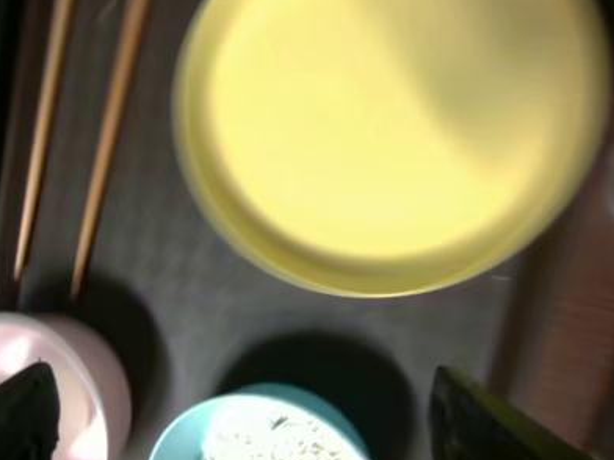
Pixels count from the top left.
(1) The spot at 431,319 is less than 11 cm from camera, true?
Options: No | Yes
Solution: No
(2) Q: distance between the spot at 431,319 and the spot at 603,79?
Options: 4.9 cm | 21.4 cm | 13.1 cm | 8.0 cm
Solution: 13.1 cm
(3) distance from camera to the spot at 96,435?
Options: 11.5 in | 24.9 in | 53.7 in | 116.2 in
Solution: 11.5 in
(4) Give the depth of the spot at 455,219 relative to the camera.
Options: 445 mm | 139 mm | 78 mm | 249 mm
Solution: 249 mm
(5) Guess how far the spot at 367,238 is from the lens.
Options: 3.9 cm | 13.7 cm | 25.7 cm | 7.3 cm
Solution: 25.7 cm
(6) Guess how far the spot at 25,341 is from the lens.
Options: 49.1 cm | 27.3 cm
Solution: 27.3 cm
